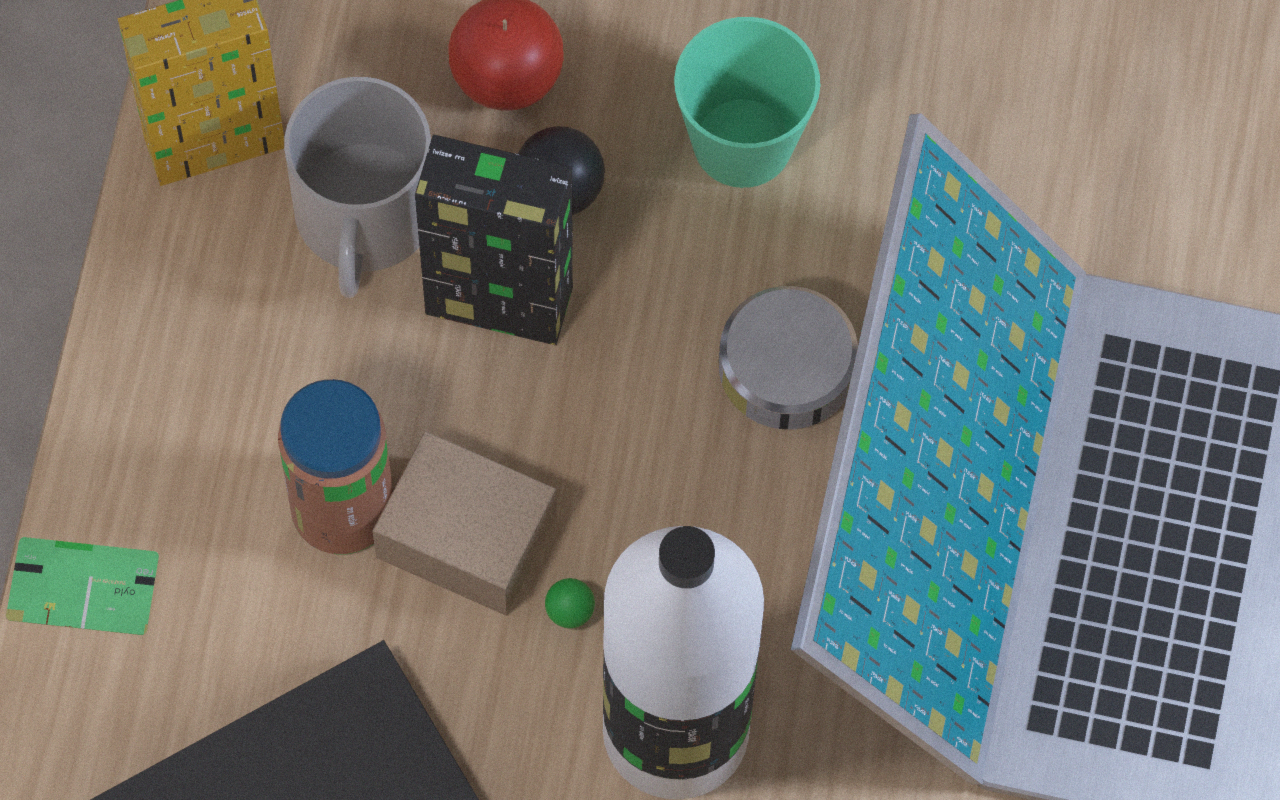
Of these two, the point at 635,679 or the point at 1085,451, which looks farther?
the point at 1085,451

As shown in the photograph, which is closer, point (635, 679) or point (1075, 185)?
point (635, 679)

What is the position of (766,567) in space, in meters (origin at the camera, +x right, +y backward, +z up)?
(0.077, -2.633, -0.102)

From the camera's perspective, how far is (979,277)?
2590 millimetres

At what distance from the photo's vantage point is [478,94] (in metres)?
2.707

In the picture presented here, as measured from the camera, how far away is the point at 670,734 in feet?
8.069

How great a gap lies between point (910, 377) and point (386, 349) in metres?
0.355

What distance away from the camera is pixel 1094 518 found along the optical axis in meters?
2.633

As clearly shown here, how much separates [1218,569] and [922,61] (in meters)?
0.388

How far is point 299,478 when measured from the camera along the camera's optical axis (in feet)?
8.278

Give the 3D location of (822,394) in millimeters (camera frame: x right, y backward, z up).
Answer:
(111, -2638, 3)

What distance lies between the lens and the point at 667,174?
2.731m

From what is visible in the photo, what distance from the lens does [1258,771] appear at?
2.576m

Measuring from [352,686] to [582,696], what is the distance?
141mm

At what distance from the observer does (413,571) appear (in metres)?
2.622

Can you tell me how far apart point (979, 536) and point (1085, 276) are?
210mm

